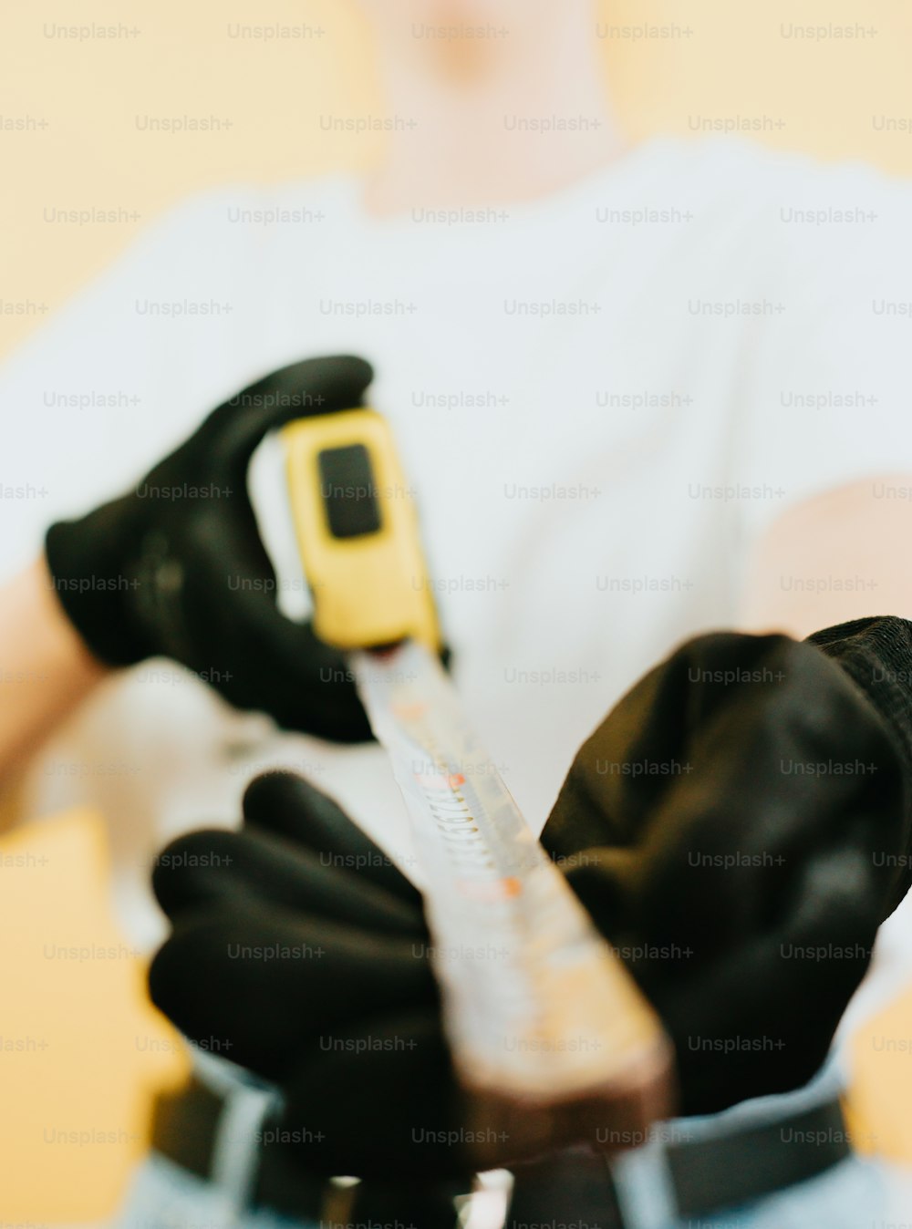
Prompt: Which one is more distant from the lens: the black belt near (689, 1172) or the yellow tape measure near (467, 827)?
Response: Of the black belt near (689, 1172) and the yellow tape measure near (467, 827), the more remote from the camera is the black belt.

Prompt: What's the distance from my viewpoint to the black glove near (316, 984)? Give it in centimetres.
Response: Relative to the camera, the black glove near (316, 984) sits at a depth of 33 cm.

